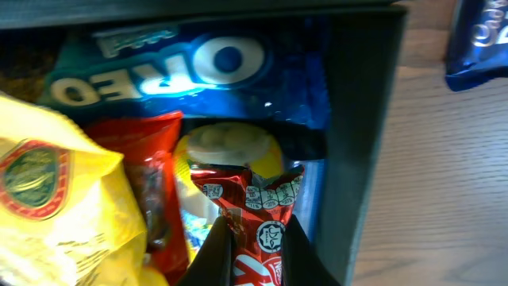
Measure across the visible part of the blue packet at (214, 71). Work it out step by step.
Actual size ≈ 11.3 cm
Endpoints: (54, 69), (323, 73)
Size in pixels = √((323 − 54)² + (73 − 69)²) = 269 px
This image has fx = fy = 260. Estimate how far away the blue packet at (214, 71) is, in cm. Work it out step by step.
Distance = focal length × actual size ÷ size in pixels = 260 × 11.3 ÷ 269 = 10.9 cm
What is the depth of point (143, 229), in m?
0.128
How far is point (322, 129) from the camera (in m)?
0.130
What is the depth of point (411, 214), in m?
0.209
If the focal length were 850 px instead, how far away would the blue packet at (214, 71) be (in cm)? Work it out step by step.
Distance = focal length × actual size ÷ size in pixels = 850 × 11.3 ÷ 269 = 35.7 cm
